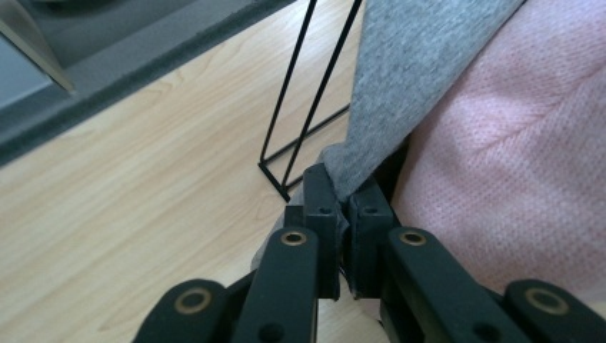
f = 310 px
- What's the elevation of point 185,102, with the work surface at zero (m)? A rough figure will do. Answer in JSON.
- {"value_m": 0.00}
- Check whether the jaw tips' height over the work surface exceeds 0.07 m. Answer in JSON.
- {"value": true}
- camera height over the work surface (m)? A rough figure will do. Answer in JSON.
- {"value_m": 0.22}
